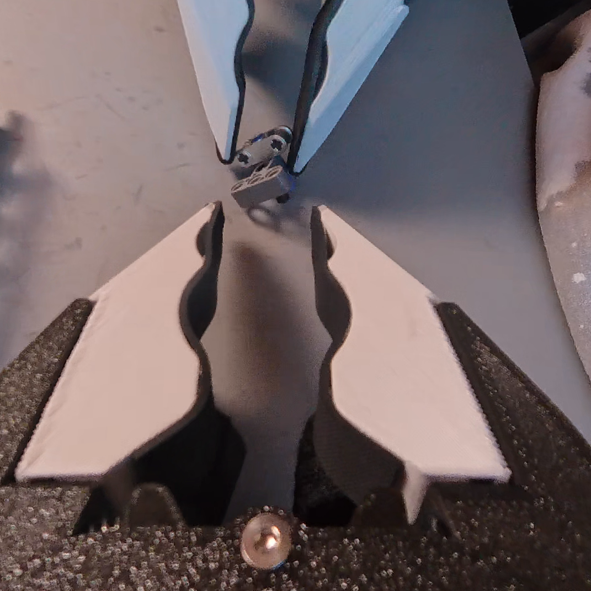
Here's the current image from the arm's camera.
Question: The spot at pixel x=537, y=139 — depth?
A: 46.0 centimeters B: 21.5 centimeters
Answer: B

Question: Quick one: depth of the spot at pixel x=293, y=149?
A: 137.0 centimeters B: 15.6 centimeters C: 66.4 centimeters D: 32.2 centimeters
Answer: B

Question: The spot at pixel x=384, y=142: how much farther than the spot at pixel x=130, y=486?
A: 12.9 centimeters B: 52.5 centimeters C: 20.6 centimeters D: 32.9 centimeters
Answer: A

